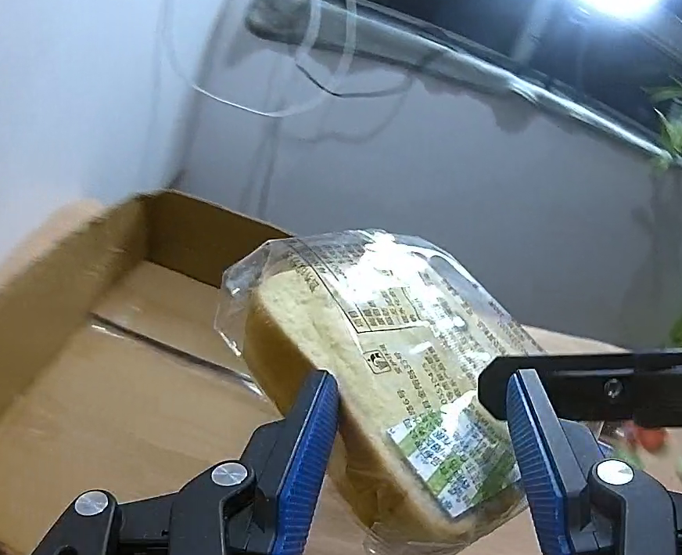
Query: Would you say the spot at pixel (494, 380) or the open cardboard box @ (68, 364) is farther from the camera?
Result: the open cardboard box @ (68, 364)
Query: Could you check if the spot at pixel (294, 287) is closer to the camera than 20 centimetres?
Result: yes
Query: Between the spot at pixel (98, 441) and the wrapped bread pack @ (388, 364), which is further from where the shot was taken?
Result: the spot at pixel (98, 441)
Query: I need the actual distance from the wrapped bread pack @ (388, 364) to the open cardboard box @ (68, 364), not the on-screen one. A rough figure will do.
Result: 22 centimetres
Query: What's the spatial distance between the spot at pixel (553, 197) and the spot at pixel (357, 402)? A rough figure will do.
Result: 77 centimetres
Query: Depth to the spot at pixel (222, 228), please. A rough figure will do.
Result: 33 centimetres
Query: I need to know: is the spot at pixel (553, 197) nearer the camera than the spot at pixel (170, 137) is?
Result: no
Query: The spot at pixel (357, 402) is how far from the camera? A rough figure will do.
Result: 11 centimetres
